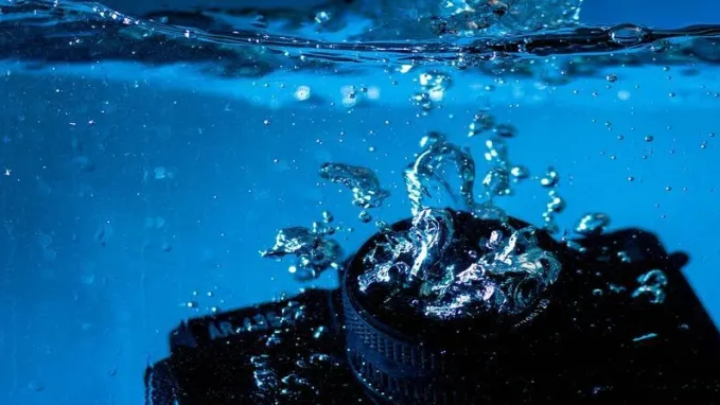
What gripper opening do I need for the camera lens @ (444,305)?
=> 0.054 m
